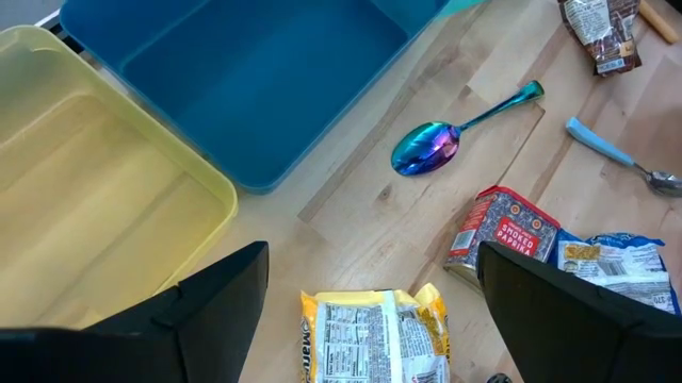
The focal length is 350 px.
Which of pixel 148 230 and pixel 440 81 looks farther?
pixel 440 81

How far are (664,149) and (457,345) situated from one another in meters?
0.347

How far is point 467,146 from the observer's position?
0.344 meters

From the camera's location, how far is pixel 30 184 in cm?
25.7

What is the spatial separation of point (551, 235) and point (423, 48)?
0.726 ft

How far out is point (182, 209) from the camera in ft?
0.903

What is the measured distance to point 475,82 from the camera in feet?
1.196

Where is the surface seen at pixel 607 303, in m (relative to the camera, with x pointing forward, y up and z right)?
(0.066, -0.021, 0.051)

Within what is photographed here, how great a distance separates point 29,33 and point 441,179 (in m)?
0.331

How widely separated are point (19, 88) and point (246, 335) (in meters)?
0.292

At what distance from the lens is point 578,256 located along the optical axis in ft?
0.985

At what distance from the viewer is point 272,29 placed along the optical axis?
329mm

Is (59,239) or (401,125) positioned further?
(401,125)

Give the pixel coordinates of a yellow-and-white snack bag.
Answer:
(375, 332)

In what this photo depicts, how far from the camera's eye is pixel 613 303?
6.6 centimetres

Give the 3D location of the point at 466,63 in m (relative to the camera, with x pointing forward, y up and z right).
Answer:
(0.368, 0.141, 0.131)

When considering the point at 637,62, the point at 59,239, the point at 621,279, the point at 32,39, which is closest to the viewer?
the point at 32,39

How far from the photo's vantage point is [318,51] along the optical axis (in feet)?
1.097
